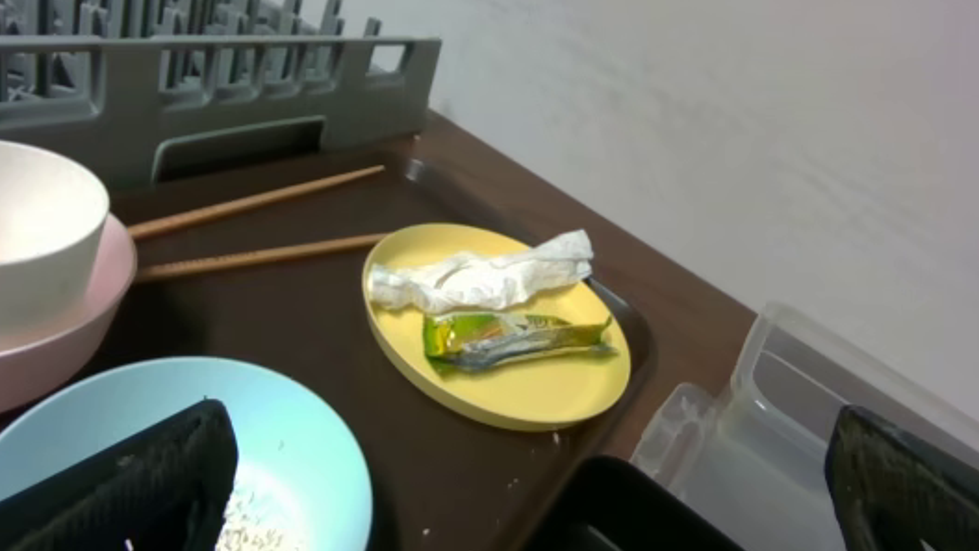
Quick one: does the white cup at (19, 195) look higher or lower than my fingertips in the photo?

higher

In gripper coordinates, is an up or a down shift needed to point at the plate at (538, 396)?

down

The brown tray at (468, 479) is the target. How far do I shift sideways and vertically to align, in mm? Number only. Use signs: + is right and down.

(-28, +162)

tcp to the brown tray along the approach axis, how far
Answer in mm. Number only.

149

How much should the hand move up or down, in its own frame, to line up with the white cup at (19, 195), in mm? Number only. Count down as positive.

+25

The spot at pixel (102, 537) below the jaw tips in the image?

yes

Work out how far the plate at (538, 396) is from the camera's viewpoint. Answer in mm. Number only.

362

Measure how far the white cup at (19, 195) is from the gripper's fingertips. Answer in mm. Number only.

297

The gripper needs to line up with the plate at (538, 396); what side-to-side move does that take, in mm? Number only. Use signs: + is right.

+8

